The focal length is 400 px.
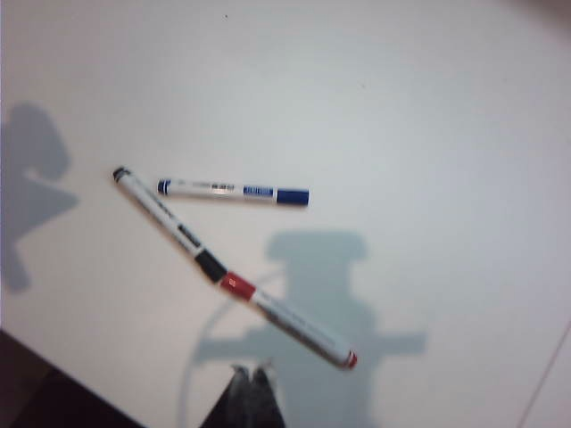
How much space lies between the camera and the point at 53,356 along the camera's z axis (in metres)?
0.36

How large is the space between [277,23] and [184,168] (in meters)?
0.18

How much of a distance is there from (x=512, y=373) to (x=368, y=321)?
0.15 metres

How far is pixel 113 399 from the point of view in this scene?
35.7cm

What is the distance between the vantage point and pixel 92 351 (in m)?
0.36

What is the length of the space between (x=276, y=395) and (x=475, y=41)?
1.381 ft

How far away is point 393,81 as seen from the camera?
43.1 centimetres

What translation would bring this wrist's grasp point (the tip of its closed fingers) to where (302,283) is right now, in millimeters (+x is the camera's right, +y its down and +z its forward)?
(21, 31, 291)

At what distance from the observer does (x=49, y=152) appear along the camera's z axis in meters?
0.39

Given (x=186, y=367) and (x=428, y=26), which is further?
(x=428, y=26)

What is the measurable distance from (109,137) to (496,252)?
399 millimetres

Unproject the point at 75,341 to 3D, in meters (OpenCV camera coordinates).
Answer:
(-0.191, 0.115, 0.362)

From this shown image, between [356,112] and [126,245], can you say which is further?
[356,112]

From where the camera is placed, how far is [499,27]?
17.81 inches

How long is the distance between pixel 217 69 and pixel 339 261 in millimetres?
232

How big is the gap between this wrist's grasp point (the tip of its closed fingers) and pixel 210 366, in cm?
29.7

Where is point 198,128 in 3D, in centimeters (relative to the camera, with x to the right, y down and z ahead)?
(-9.2, -8.4, 40.5)

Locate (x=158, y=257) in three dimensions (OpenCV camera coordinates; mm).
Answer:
(-124, 42, 381)

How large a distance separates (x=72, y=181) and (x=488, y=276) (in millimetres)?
413

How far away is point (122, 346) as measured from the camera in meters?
0.36

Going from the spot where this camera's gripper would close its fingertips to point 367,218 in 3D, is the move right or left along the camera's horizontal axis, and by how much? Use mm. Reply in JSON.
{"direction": "right", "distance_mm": 85}

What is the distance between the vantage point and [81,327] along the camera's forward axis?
1.196 feet

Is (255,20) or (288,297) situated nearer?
(288,297)

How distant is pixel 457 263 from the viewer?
1.322 ft

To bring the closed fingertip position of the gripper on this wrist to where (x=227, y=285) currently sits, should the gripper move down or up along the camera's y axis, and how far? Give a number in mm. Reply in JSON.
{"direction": "down", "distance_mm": 29}
